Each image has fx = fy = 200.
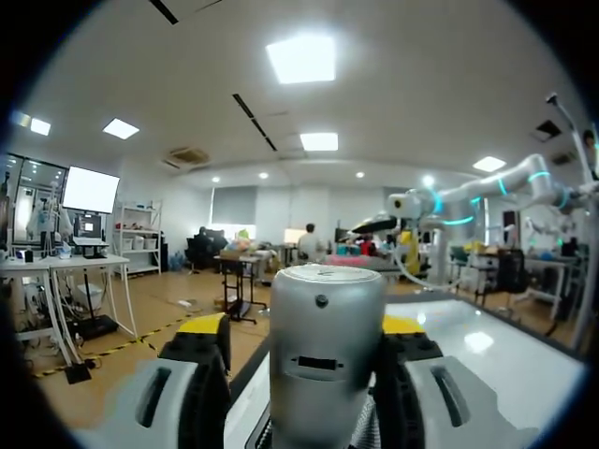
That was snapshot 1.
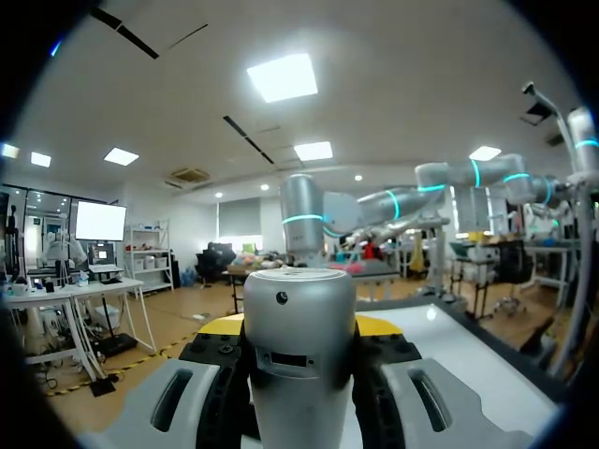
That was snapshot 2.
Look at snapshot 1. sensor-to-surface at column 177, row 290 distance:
2.7 m
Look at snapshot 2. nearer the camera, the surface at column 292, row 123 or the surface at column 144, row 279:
the surface at column 292, row 123
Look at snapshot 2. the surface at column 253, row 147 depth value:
3.0 m
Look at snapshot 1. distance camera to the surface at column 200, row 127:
2.5 m
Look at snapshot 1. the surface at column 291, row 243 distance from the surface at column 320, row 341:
4.9 m
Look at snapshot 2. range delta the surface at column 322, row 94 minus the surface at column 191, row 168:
-1.5 m
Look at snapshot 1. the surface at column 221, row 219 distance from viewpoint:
5.1 m
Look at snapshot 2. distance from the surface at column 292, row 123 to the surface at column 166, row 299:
3.8 m
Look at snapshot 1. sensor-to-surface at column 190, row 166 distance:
4.0 m
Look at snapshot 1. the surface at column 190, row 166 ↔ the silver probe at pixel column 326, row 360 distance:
5.1 m
